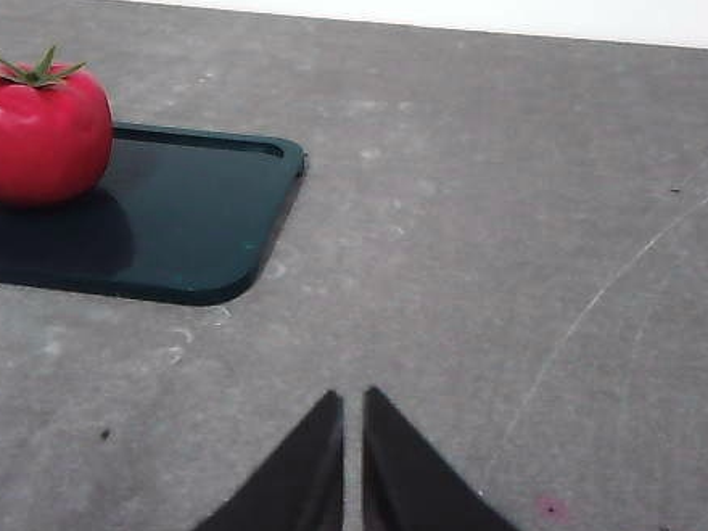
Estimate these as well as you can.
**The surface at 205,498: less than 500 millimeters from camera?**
Yes

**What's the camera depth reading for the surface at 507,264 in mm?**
The surface at 507,264 is at a depth of 363 millimeters.

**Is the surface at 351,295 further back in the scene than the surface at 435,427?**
Yes

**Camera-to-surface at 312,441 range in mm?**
The surface at 312,441 is at a depth of 103 millimeters.

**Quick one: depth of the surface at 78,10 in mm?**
The image puts the surface at 78,10 at a depth of 671 millimeters.

